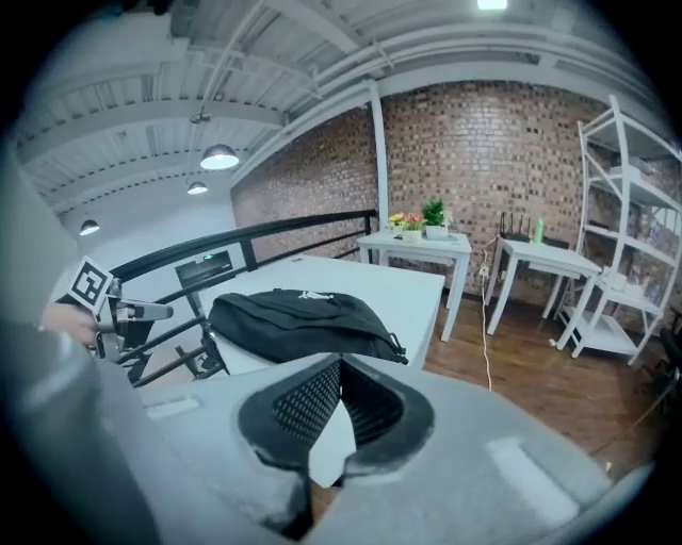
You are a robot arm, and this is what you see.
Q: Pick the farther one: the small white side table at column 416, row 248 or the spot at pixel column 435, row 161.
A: the spot at pixel column 435, row 161
